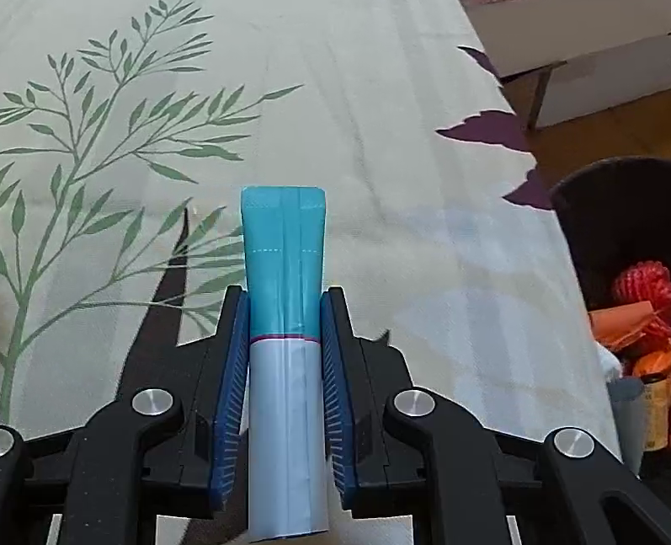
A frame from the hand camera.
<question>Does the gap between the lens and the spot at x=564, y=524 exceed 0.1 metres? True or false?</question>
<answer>false</answer>
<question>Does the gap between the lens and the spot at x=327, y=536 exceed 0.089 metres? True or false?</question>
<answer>true</answer>
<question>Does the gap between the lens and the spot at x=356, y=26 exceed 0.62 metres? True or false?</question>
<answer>false</answer>
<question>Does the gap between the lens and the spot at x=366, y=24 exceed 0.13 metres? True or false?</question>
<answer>true</answer>
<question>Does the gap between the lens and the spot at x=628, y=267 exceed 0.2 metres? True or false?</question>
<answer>true</answer>
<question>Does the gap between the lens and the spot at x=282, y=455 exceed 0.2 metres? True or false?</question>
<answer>false</answer>
